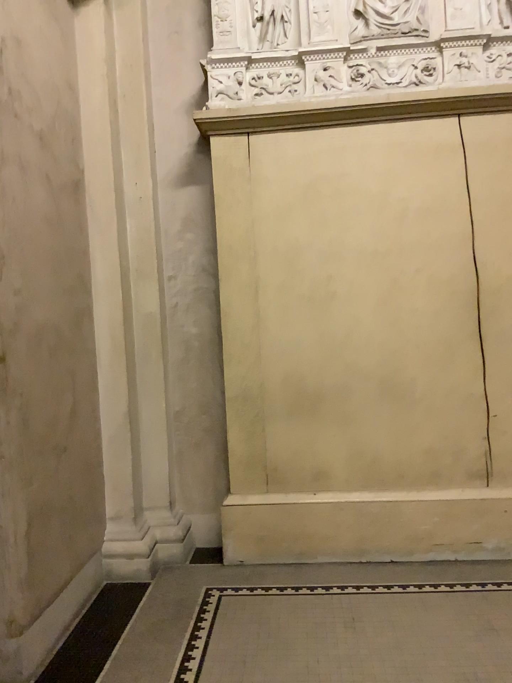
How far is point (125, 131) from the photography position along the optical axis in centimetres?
341

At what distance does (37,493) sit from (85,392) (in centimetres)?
70

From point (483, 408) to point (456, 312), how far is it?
1.89ft

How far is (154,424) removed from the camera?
355 centimetres

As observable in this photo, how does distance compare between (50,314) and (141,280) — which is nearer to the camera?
(50,314)

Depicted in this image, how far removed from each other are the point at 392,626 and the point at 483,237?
211 centimetres

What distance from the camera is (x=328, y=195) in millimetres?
3318

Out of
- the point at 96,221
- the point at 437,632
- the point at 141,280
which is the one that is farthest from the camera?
the point at 141,280

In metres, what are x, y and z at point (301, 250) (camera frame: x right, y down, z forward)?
(0.27, -0.49, 3.34)

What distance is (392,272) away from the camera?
3301 millimetres

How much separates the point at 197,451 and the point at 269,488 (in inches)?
21.6

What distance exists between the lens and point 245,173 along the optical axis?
3.35 m

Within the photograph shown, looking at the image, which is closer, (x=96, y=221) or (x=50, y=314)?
(x=50, y=314)

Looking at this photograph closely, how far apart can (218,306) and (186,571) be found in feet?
5.05

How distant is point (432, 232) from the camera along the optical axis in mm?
3273

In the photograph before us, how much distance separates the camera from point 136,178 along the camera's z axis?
3.45 metres

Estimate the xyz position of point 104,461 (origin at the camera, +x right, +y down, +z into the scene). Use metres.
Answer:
(-0.87, 0.74, 3.29)

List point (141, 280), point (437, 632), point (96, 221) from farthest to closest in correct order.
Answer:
point (141, 280)
point (96, 221)
point (437, 632)

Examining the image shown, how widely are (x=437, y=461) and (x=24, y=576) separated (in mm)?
2250

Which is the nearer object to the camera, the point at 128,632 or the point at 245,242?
the point at 128,632

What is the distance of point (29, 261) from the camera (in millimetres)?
2510

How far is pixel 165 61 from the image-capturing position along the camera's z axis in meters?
3.54

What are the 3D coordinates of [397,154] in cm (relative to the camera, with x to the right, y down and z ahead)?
(82, -103, 328)
